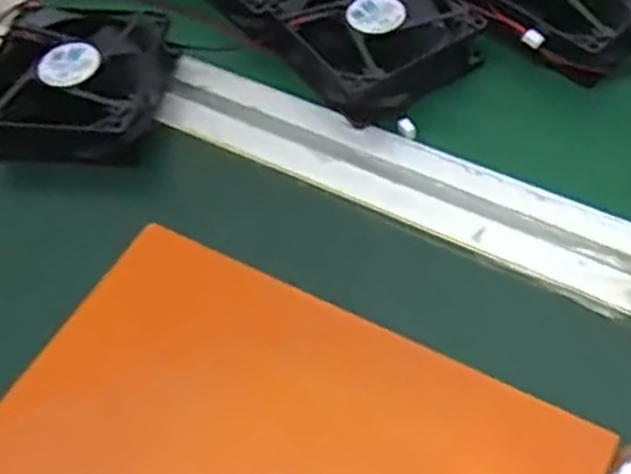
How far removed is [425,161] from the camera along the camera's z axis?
38.6 cm

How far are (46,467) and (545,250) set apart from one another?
0.209 m

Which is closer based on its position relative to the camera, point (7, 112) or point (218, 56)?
point (7, 112)

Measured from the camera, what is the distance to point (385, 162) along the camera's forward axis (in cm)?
39.1

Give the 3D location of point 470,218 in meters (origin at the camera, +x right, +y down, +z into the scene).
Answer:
(0.067, -0.008, 0.365)

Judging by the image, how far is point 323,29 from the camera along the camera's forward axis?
42.6 centimetres

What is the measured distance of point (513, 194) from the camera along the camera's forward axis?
0.370 metres

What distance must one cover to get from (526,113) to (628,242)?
0.287 ft

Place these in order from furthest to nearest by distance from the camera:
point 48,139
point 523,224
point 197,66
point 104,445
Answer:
point 197,66 → point 48,139 → point 523,224 → point 104,445

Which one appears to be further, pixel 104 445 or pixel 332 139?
pixel 332 139

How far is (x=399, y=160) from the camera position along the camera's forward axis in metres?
0.391

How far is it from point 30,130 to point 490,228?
0.699 feet

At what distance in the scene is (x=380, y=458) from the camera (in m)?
0.293

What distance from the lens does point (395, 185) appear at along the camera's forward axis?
0.383 meters

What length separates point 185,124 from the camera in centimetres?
42.0

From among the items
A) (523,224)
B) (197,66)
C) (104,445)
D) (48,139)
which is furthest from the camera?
(197,66)

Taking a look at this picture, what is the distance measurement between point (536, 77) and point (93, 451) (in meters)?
0.259

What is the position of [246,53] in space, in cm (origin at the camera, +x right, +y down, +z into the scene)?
(-3.6, -9.7, 45.0)

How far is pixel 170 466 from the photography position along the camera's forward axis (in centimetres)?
28.7

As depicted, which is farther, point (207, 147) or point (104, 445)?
point (207, 147)

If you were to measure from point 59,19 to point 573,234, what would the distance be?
279mm

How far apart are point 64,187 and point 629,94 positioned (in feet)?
0.933

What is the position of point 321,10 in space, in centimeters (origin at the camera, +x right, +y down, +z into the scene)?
(0.3, -11.5, 42.6)
